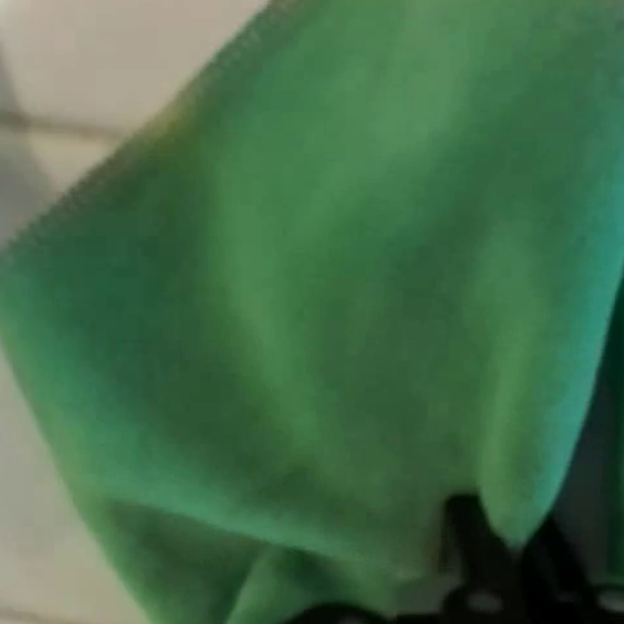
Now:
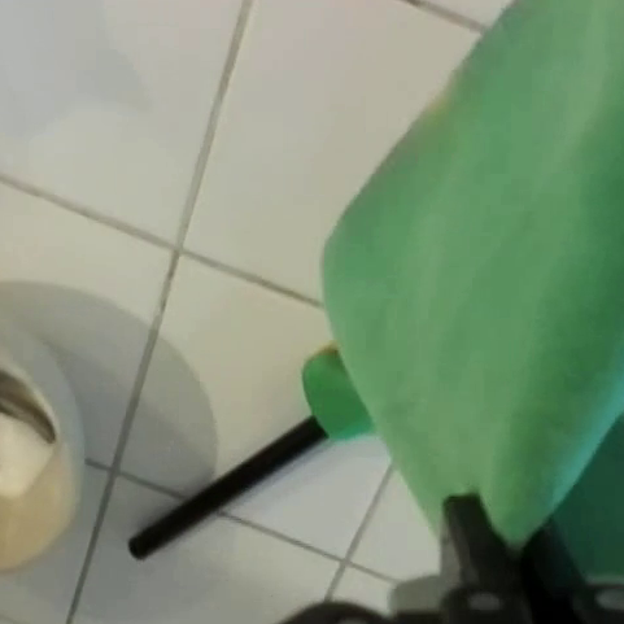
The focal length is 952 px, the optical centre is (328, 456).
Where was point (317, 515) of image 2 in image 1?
out of view
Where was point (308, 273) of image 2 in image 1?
out of view
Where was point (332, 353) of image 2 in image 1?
out of view
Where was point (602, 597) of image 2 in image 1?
on the gripper
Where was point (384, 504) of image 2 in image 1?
out of view
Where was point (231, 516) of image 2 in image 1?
out of view
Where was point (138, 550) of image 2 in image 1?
out of view
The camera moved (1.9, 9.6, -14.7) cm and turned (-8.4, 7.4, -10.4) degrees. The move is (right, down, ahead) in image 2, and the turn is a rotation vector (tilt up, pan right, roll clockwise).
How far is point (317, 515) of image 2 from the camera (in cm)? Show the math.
Match in image 1: out of view, so can't triangulate
Depth by eye ≈ 41.9 cm
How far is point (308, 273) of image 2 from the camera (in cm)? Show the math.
Match in image 1: out of view, so can't triangulate
Depth by eye ≈ 36.2 cm
